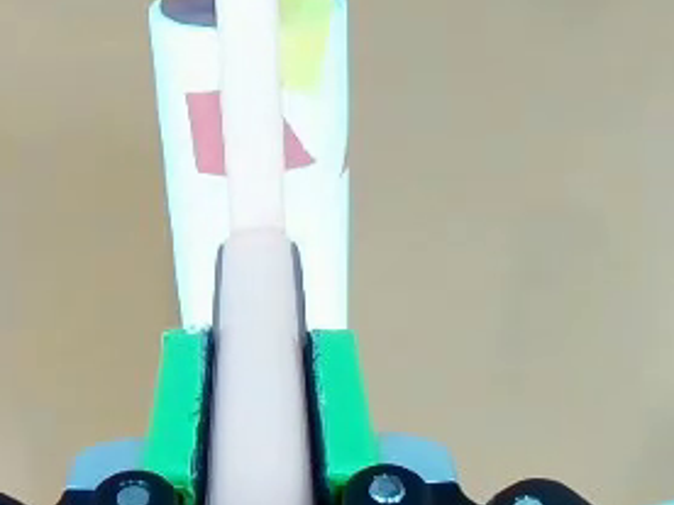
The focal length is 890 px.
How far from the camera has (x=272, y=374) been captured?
13.1cm

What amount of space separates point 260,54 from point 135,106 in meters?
0.262

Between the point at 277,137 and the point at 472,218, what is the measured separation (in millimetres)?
309

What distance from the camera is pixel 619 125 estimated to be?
44.9 cm

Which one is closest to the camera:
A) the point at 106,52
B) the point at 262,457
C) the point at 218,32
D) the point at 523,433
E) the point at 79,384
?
the point at 262,457

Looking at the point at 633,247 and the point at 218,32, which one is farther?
the point at 633,247

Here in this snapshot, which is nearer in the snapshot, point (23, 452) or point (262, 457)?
point (262, 457)

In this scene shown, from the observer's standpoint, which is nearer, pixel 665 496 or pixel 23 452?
pixel 23 452

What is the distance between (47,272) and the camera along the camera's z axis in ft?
1.347

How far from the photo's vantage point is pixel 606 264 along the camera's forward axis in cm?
47.7

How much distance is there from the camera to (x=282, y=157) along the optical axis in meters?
0.151

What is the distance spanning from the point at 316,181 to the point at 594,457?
0.405 meters

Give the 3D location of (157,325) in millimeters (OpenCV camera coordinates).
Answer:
(-88, 37, 432)

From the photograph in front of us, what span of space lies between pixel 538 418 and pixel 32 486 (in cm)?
28.3

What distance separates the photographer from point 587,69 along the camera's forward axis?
1.426ft

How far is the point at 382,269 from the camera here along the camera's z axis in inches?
17.62

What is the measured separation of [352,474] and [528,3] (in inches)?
13.77

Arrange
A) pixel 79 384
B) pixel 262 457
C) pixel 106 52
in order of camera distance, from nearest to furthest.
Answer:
pixel 262 457 < pixel 106 52 < pixel 79 384

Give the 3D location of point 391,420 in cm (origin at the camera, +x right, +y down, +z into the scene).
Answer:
(3.1, 9.2, 47.8)

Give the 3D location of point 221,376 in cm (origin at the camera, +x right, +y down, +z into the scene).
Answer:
(-1.7, 1.9, 13.1)

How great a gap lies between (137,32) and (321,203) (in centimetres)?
23.7

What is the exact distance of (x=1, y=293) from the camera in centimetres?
40.9

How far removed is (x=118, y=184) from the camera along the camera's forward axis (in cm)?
40.3
